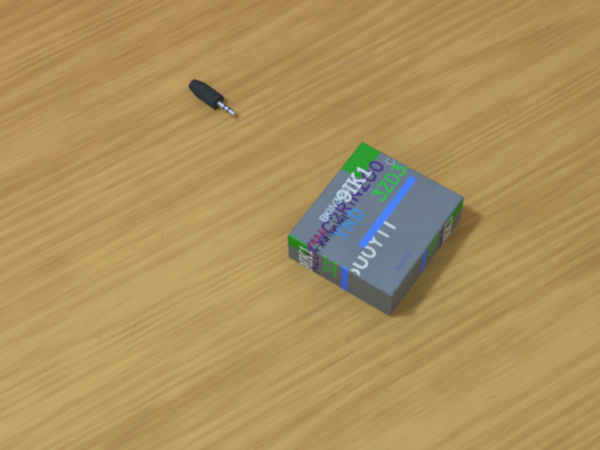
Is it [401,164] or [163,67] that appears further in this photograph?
[163,67]

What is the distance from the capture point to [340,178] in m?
0.775

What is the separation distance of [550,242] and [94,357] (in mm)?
274

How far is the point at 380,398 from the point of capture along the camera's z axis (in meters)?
0.732

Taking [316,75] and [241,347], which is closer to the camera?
[241,347]

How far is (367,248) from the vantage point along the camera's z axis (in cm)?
75.0

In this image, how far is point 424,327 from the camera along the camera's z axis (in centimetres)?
75.4

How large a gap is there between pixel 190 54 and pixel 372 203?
0.577 ft

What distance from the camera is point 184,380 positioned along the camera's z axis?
2.427 ft

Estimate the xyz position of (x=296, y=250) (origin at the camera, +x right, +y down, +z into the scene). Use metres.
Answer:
(-0.002, 0.015, 0.765)

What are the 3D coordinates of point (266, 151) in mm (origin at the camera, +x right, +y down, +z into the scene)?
(-21, -46, 818)

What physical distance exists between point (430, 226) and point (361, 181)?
5.0 centimetres

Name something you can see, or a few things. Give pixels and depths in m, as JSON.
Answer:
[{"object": "box", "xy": [375, 228], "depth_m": 0.757}]

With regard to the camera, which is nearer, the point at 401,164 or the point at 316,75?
the point at 401,164

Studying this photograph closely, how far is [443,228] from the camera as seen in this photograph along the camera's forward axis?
76.2cm

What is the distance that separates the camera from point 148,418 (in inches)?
28.67

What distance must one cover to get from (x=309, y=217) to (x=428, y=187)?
72 millimetres

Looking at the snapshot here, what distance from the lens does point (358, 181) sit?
0.773 metres
